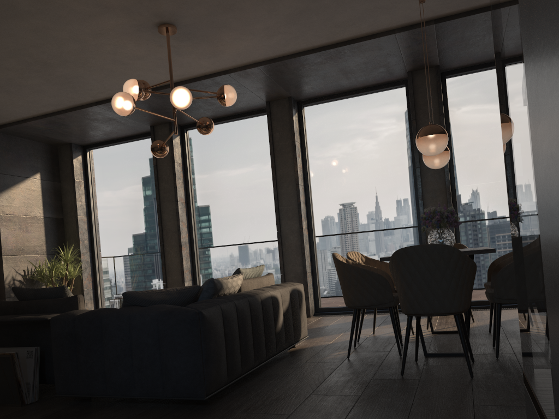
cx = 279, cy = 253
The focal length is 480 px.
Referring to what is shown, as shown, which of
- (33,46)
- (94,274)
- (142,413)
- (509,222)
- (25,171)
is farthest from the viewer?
(94,274)

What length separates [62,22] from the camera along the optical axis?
166 inches

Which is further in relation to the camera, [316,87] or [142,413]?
[316,87]

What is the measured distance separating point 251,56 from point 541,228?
5.23 metres

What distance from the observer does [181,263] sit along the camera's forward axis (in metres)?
7.20

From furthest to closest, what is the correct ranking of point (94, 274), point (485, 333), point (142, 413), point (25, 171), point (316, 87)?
point (94, 274)
point (25, 171)
point (316, 87)
point (485, 333)
point (142, 413)

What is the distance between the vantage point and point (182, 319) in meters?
2.74

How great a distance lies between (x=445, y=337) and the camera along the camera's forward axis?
4.26m

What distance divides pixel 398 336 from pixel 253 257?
3.44 metres

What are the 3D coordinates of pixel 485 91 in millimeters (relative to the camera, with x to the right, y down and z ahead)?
(2547, -2000, 5958)

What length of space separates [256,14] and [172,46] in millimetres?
1009

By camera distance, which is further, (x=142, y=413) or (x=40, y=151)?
(x=40, y=151)

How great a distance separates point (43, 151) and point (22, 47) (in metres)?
3.41

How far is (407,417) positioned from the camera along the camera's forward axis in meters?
2.35

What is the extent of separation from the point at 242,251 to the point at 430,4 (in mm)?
4042

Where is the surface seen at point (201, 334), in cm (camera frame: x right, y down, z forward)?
(-44, 46, 274)

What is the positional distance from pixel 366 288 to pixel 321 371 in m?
0.73

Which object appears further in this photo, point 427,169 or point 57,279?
point 57,279

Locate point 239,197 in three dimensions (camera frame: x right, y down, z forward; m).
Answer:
(-0.60, -0.83, 7.17)

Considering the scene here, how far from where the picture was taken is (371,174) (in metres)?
6.47

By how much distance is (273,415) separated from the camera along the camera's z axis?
2.55 m

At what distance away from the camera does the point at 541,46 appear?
0.44 metres

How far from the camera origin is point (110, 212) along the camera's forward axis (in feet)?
26.3
